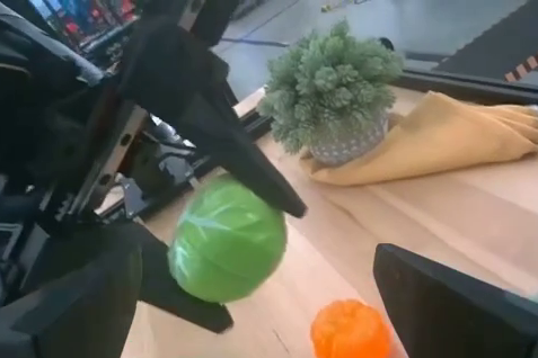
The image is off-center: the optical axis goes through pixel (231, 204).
Q: xyz of the bushy plant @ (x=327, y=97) relative to the camera, in mm, axes x right, y down, z forward.
A: [92, -97, 346]
